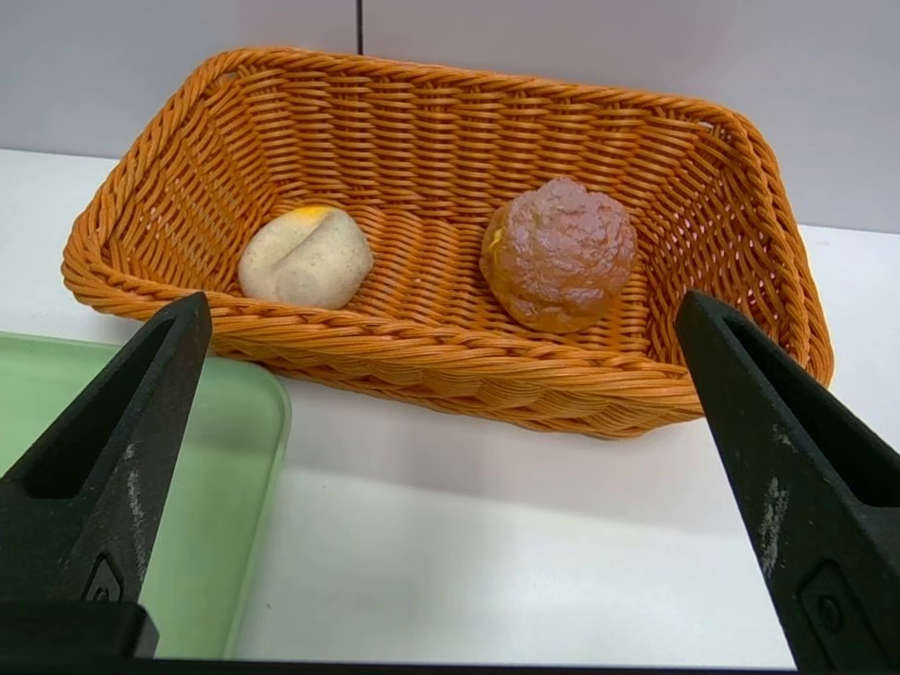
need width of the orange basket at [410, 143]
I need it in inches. 7.1 inches
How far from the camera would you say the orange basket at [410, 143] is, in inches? 13.9 inches
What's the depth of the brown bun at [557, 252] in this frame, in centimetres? 28.3 centimetres
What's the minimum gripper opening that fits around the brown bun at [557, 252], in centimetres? 7.2 centimetres
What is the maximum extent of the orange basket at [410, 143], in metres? 0.294 metres
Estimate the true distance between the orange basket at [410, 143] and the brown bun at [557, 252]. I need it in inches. 4.8 inches
